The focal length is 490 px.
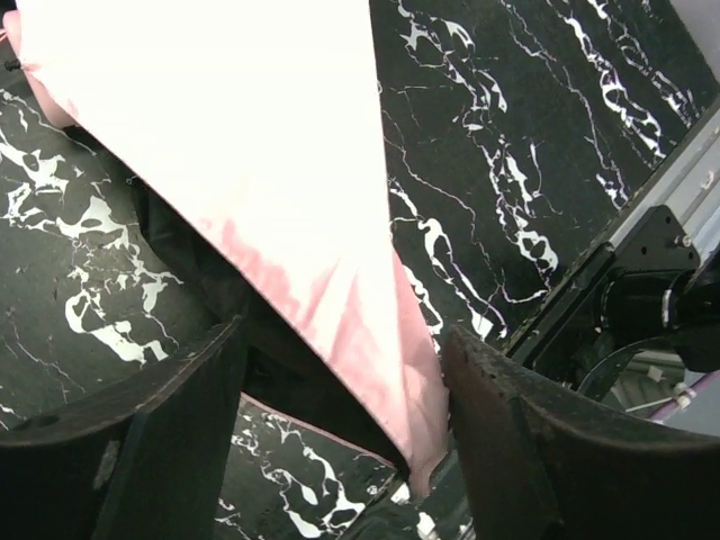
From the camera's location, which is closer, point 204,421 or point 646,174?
point 204,421

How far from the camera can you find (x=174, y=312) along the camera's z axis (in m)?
0.275

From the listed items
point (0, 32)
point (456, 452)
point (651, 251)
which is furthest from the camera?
point (651, 251)

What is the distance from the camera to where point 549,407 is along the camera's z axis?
0.271 feet

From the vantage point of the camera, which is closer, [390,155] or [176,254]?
[176,254]

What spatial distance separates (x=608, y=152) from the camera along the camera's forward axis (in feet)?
1.335

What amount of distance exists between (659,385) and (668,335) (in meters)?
0.114

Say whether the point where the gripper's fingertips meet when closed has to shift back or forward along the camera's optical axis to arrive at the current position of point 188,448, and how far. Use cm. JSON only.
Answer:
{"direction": "back", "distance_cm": 5.1}

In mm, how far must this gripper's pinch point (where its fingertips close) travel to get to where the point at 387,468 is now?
205

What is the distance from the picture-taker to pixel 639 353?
39.7 centimetres

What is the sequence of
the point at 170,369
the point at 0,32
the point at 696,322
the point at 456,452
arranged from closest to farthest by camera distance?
the point at 170,369 → the point at 0,32 → the point at 696,322 → the point at 456,452

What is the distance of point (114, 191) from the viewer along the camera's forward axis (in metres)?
0.267

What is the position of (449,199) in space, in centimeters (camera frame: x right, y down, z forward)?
(6.3, -5.0, 34.7)

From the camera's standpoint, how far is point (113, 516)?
0.067 metres

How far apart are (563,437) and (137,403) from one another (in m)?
0.069

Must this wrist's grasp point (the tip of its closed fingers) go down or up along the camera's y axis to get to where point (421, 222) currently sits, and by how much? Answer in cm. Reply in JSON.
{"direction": "up", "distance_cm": 5.2}

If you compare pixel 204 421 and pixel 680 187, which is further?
pixel 680 187

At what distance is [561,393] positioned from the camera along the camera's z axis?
92mm

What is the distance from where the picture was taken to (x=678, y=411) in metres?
0.420

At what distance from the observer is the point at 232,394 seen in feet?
0.444

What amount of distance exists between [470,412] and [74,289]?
0.230 m

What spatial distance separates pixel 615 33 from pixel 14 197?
0.463m

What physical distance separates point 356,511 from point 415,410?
222 millimetres

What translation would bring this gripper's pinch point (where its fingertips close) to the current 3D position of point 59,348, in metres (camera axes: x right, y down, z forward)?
(-0.154, 0.023, 0.104)

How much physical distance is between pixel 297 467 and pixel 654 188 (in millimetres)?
373

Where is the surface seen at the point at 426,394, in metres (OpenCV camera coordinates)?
(0.017, 0.032, 0.127)

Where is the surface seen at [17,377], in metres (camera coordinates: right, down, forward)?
(-0.178, 0.056, 0.245)
